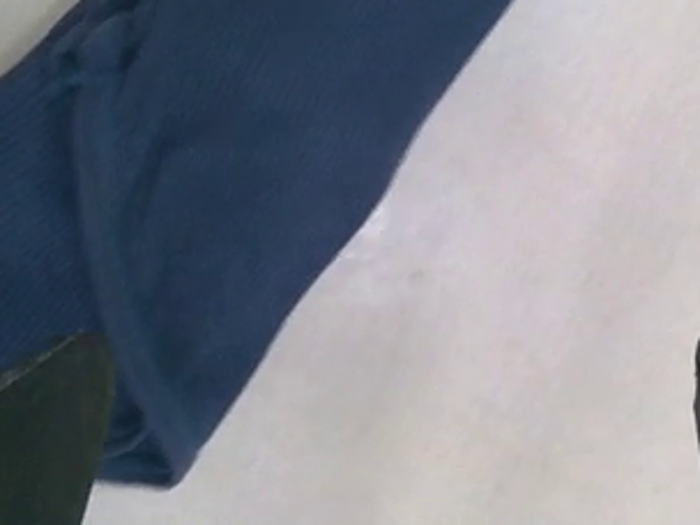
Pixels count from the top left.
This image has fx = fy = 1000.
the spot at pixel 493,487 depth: 30.3 cm
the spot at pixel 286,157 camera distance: 22.4 cm
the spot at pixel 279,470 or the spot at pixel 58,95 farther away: The spot at pixel 279,470
